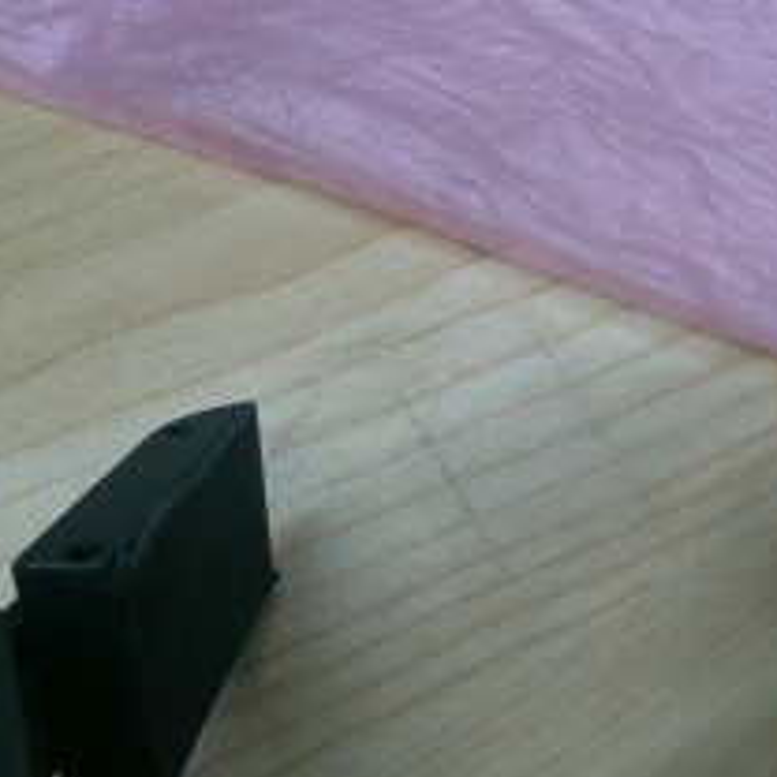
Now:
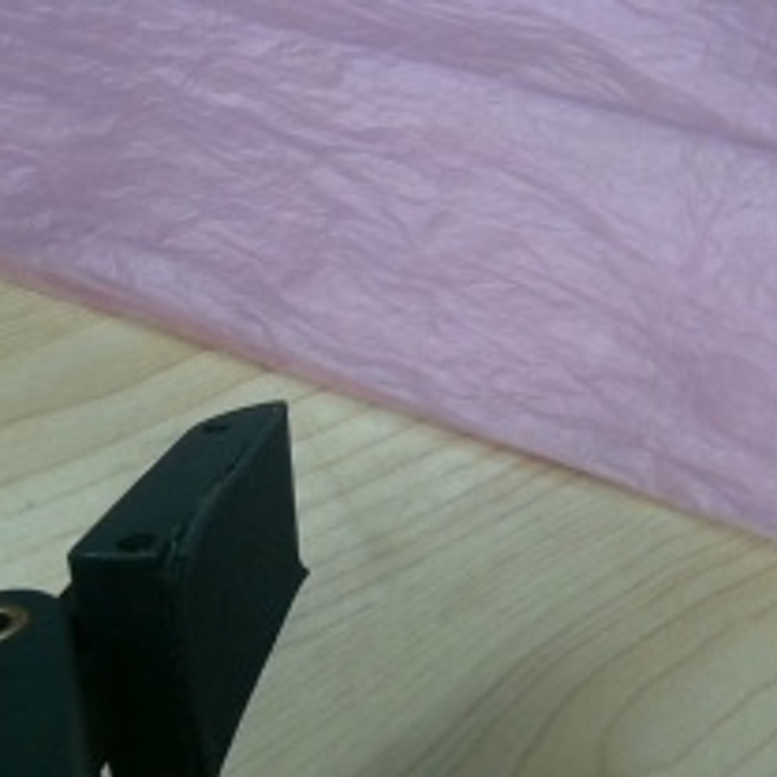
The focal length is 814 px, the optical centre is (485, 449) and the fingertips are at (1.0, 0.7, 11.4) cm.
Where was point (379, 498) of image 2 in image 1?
[647, 433]
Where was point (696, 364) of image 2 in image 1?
out of view
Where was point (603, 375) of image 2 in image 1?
out of view
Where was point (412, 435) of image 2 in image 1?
[688, 348]
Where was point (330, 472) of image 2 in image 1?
[577, 396]
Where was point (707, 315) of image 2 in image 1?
out of view
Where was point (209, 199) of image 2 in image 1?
[397, 27]
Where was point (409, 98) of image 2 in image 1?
out of view
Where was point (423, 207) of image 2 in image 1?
[674, 43]
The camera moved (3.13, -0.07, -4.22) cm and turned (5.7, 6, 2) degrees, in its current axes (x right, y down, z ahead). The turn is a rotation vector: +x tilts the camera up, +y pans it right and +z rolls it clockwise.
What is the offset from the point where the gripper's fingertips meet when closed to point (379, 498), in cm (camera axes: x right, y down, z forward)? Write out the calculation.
Same point in image 1: (647, 433)
Lens distortion: small
With the camera's turn undone = (647, 433) rotated by (-5.7, -6, -2) degrees = (561, 510)
Parallax in x = 561 - 379 = 182 px
Pixels from centre = 561 - 485 = 76 px
Depth = (focal length * move right - pixels from centre * move ahead) / parallax = (814 * 3.13 - 76 * (-4.22)) / 182 = (2547.82 - (-320.72)) / 182 = 2868.54 / 182 = 15.8 cm
Right of the camera = (x - centre x) * depth / focal length = (379 - 485) * 15.8 / 814 = -2.1 cm
Down from the camera = (y - centre y) * depth / focal length = (498 - 449) * 15.8 / 814 = 1.0 cm
From the fingertips = (right, down, depth) - fingertips = (-2.1, 1.0, 15.8) - (1.0, 0.7, 11.4) = (-3.1, 0.3, 4.4) cm
Is that point where the fingertips would close? no
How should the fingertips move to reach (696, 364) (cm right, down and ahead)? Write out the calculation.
Same point in image 1: out of view, so can't triangulate
Depth ~ 17.7 cm
Right of the camera = (x - centre x) * depth / focal length = (696 - 485) * 17.7 / 814 = 4.6 cm
Down from the camera = (y - centre y) * depth / focal length = (364 - 449) * 17.7 / 814 = -1.8 cm
From the fingertips = (right, down, depth) - fingertips = (4.6, -1.8, 17.7) - (1.0, 0.7, 11.4) = (3.6, -2.5, 6.3) cm
Is that point where the fingertips would close? no
